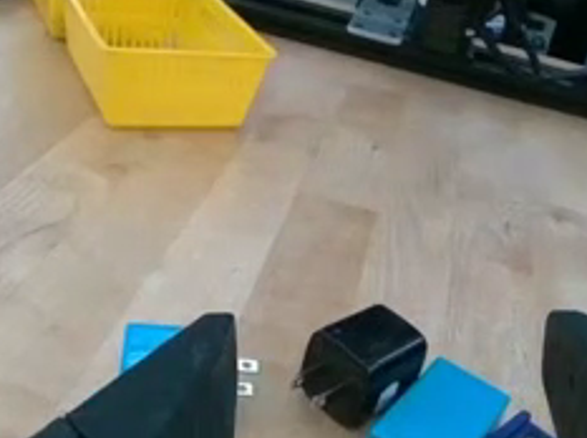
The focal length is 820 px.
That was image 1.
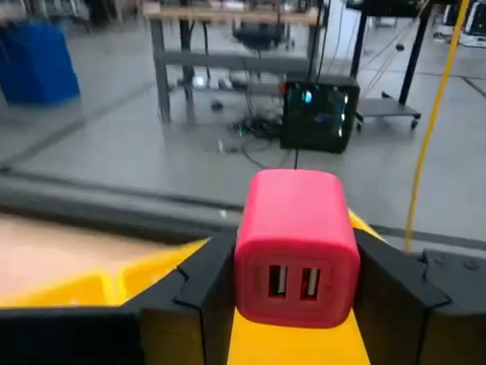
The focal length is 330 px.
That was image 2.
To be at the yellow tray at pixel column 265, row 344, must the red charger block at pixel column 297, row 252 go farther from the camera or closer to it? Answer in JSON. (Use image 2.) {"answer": "farther"}
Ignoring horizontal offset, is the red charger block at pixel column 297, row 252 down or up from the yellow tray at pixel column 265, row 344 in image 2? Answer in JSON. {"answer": "up"}
